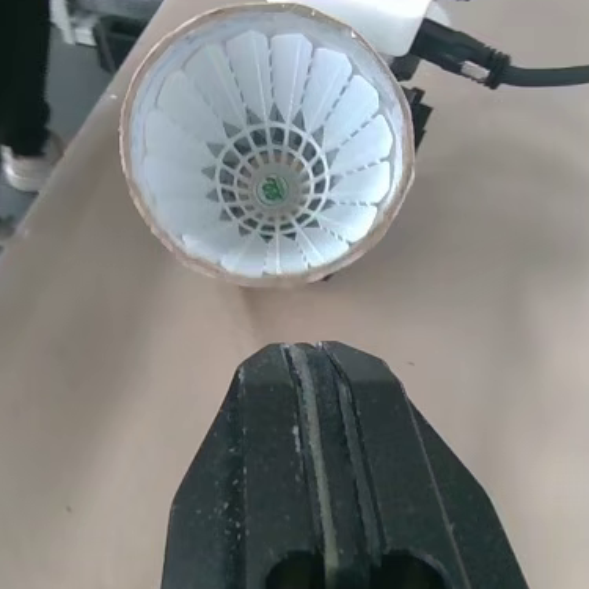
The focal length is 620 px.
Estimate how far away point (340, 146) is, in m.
0.19
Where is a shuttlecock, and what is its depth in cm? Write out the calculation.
Pixel: (267, 131)
Endpoints: (123, 156), (411, 132)
Size in the image = sqrt((411 - 123)^2 + (156 - 132)^2) = 289 px
Actual size: about 8.3 cm
Depth = focal length * actual size / size in the image = 620 * 8.3 / 289 = 17.8 cm
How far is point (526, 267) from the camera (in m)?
0.28
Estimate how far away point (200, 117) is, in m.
0.19
